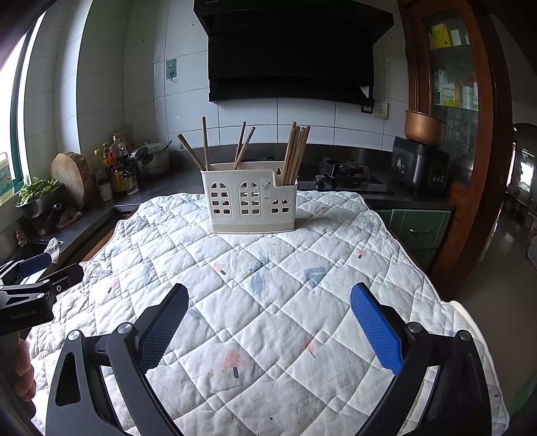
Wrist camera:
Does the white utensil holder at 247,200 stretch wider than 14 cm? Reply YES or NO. YES
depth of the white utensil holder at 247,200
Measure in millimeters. 416 mm
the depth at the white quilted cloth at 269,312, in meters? 0.274 m
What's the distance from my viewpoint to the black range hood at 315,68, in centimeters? 80.8 cm
